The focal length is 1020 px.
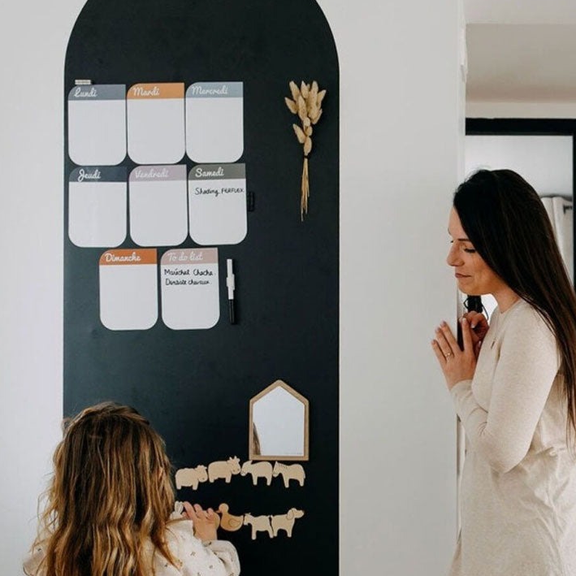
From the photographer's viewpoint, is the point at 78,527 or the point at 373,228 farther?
the point at 373,228

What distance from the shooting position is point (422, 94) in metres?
2.29

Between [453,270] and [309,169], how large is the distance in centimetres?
40

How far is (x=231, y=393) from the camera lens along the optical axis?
91.1 inches

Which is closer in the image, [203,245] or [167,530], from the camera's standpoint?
[167,530]

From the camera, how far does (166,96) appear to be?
7.69ft

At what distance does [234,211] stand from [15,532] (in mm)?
888

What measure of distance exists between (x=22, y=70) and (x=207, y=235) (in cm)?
58

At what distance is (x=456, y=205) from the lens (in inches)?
79.2

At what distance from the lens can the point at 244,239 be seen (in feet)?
7.60

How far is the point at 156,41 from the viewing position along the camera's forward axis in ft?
7.72

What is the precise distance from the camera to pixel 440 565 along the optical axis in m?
2.26

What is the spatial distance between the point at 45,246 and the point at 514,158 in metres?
2.25

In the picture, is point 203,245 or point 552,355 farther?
point 203,245

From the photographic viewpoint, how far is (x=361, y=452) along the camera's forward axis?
2282 mm

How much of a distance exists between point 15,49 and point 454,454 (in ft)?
4.47

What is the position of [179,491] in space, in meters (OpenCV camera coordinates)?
(-0.25, 0.46, 2.31)

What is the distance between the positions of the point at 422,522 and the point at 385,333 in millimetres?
430

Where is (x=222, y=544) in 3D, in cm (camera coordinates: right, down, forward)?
(-14, 53, 211)

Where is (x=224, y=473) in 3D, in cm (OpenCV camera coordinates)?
(-14, 42, 231)

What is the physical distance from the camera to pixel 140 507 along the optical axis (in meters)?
1.86
